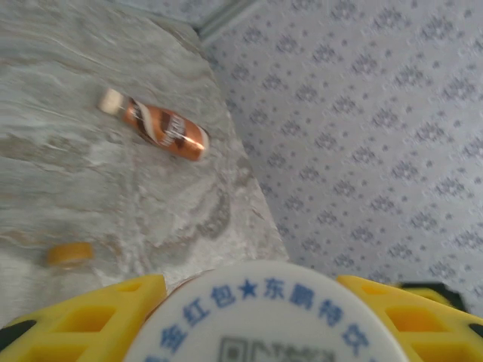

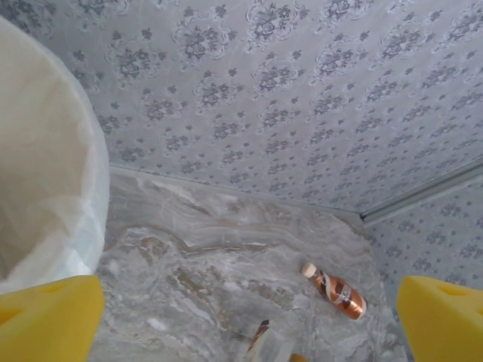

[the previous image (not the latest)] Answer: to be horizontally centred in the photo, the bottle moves right.
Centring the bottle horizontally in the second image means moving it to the left.
